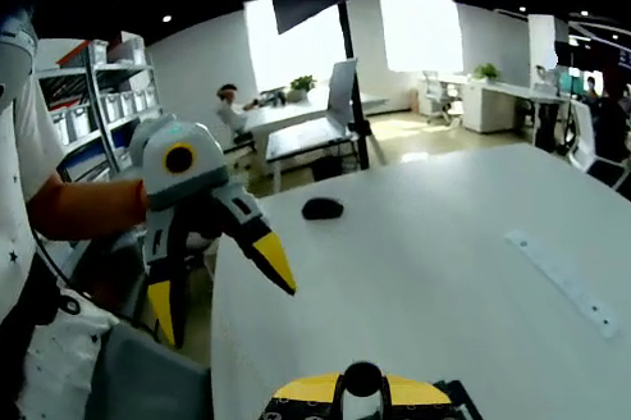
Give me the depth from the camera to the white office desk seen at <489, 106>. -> approximately 3198 mm
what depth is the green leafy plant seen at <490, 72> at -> approximately 3228 mm
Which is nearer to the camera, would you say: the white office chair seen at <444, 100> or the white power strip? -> the white power strip
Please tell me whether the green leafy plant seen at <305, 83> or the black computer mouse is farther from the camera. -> the green leafy plant
